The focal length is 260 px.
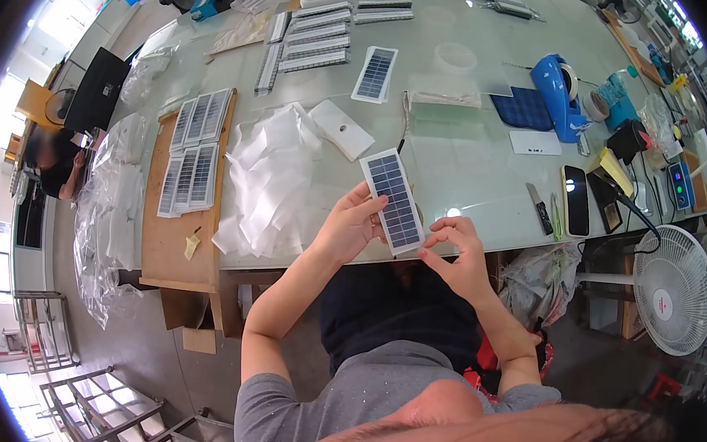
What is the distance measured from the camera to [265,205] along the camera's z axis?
1.431 feet

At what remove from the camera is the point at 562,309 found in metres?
0.74

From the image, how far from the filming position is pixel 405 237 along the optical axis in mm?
356

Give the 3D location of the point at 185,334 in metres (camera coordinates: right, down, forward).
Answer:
(-0.876, 0.574, 1.012)

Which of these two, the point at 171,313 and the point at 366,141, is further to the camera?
the point at 171,313

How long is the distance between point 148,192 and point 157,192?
49 mm

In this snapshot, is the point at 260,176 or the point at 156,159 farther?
the point at 156,159

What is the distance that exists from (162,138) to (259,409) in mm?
756

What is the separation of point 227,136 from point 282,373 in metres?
0.51

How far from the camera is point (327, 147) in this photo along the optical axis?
0.49 meters

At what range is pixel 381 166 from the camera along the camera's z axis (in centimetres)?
33.8

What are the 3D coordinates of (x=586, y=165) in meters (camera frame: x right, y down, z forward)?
(0.578, -0.146, 0.424)

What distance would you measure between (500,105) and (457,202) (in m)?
0.27

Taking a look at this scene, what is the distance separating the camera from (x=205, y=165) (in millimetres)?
491

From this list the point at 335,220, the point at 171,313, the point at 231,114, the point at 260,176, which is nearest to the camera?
the point at 335,220

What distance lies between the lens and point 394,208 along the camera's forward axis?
348mm

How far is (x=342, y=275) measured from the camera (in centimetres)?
63.6

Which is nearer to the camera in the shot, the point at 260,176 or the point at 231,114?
the point at 260,176

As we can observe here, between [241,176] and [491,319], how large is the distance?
50.6cm

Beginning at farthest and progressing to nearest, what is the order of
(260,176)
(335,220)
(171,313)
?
(171,313), (260,176), (335,220)

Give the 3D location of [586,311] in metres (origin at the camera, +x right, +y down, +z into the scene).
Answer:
(1.432, 0.538, 0.997)

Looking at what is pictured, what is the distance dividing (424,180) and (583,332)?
1620 millimetres

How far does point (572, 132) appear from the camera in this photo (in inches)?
16.28
